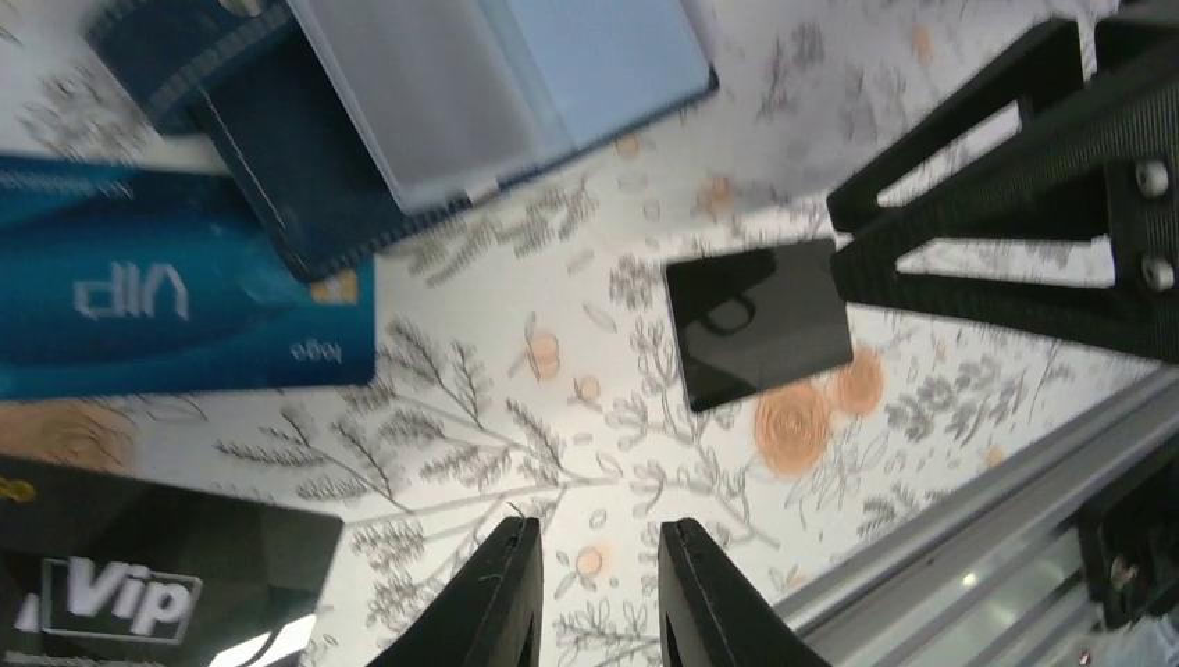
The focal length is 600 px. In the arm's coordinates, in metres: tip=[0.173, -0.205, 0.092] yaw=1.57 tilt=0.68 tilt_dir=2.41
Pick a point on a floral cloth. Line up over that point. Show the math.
Floral cloth: at (522, 417)
Spot straight below the gripper: (458, 467)
Offset right in the image ≈ 0.019 m
Offset up in the image ≈ 0.013 m
Image right, in the arm's axes = (cos(yaw), sin(yaw)) = (cos(1.57), sin(1.57)) = (0.001, 1.000)
Image up, in the arm's axes = (-sin(yaw), cos(yaw)) = (-1.000, 0.001)
Move = offset right × image right + offset up × image up = 0.019 × (0.001, 1.000) + 0.013 × (-1.000, 0.001) = (-0.013, 0.019) m
New position = tip + move = (0.173, -0.205) + (-0.013, 0.019) = (0.160, -0.186) m
Length of the move = √((-0.013)² + 0.019²) = 0.023 m
Lined up to begin with (within 0.02 m)? 0.023 ≥ 0.02, so no
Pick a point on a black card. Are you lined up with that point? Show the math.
Black card: at (759, 311)
Spot straight below the gripper: (458, 467)
Offset right in the image ≈ 0.113 m
Offset up in the image ≈ 0.048 m
Image right, in the arm's axes = (cos(yaw), sin(yaw)) = (cos(1.57), sin(1.57)) = (0.001, 1.000)
Image up, in the arm's axes = (-sin(yaw), cos(yaw)) = (-1.000, 0.001)
Move = offset right × image right + offset up × image up = 0.113 × (0.001, 1.000) + 0.048 × (-1.000, 0.001) = (-0.048, 0.113) m
New position = tip + move = (0.173, -0.205) + (-0.048, 0.113) = (0.125, -0.092) m
Length of the move = √((-0.048)² + 0.113²) = 0.123 m
Lined up (within 0.02 m)? 0.123 ≥ 0.02, so no
